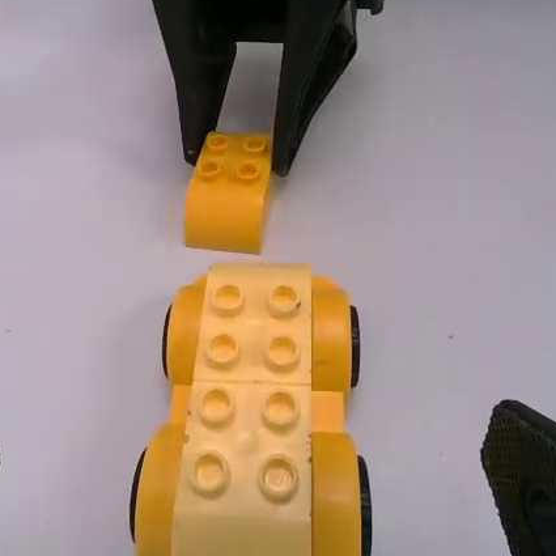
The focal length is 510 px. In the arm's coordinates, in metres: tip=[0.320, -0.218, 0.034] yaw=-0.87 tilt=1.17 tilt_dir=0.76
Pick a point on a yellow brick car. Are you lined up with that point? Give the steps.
Yellow brick car: pixel (251, 471)
Where the gripper would land if lowered vertically: (261, 481)
Offset right in the picture ≈ -0.002 m
Offset up in the picture ≈ 0.003 m
Picture right, in the arm's axes = (cos(yaw), sin(yaw)) = (cos(-0.87), sin(-0.87)) = (0.645, -0.764)
Picture up, in the arm's axes = (-sin(yaw), cos(yaw)) = (0.764, 0.645)
Move = offset right × picture right + offset up × picture up = -0.002 × (0.645, -0.764) + 0.003 × (0.764, 0.645) = (0.001, 0.003) m
Target = tip + move = (0.320, -0.218) + (0.001, 0.003) = (0.321, -0.215) m
Distance to move = √(0.001² + 0.003²) = 0.003 m
Lined up (within 0.02 m)? 0.003 < 0.02, so yes
